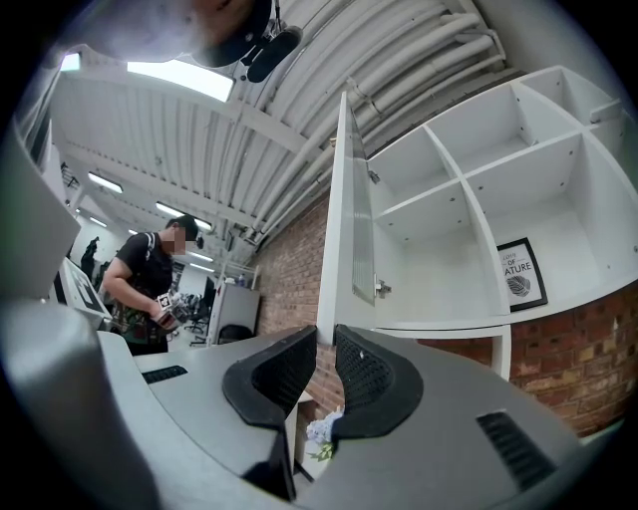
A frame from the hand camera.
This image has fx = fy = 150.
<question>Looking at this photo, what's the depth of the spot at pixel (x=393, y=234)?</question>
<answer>approx. 0.51 m</answer>
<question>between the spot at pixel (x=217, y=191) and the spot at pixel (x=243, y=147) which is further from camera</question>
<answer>the spot at pixel (x=217, y=191)</answer>
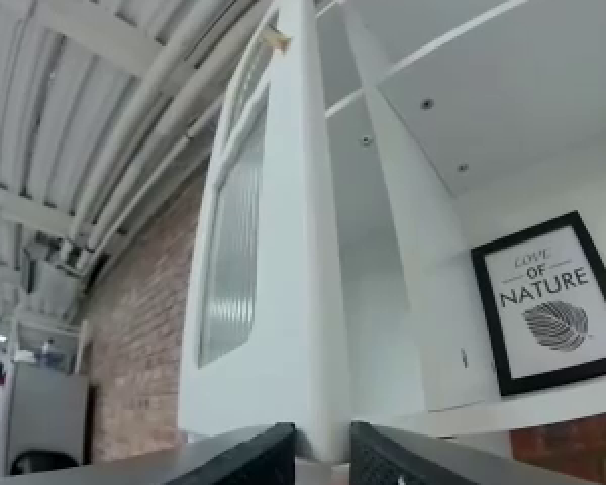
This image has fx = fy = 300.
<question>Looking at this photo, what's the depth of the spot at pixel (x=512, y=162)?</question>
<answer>approx. 0.37 m</answer>
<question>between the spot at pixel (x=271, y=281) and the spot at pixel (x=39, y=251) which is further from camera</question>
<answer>the spot at pixel (x=39, y=251)</answer>
